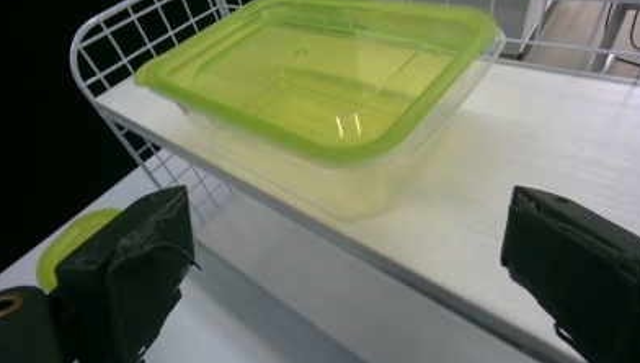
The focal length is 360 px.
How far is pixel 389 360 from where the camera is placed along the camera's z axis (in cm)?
28.3

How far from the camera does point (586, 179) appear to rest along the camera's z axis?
14.7 centimetres

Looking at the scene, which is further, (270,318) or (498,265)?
(270,318)

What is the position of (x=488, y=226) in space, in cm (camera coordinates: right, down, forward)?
(6.7, 1.8, 14.1)

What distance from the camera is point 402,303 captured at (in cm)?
31.2

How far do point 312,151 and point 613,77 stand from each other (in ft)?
0.567

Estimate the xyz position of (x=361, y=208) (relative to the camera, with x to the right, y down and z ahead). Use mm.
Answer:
(18, 12, 158)

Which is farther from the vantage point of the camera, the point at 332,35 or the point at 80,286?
the point at 332,35

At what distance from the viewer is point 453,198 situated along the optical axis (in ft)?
0.502

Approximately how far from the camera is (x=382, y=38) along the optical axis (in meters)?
0.191

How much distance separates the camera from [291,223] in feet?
1.299

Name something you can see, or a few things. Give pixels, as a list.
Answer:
- lid [72, 237]
- container [322, 100]

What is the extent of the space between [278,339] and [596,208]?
275 mm

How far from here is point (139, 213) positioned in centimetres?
7.7

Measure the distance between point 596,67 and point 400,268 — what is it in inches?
61.64

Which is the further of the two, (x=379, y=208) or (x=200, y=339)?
(x=200, y=339)

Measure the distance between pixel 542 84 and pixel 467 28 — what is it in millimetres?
65

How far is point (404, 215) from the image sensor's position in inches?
5.98
